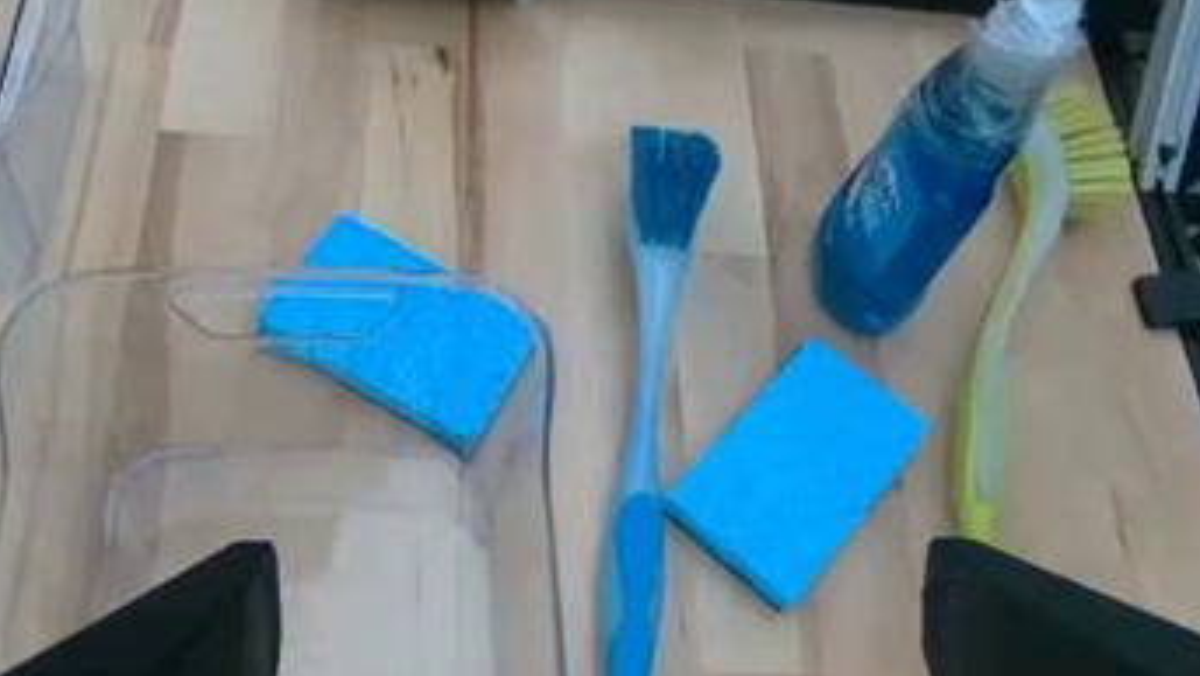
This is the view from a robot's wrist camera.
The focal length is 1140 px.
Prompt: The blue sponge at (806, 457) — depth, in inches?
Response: 17.9 inches

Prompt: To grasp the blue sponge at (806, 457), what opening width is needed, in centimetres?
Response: 6.1 centimetres

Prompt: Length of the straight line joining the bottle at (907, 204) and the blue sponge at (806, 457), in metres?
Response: 0.106 metres

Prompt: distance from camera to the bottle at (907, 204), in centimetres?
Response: 43.8 centimetres

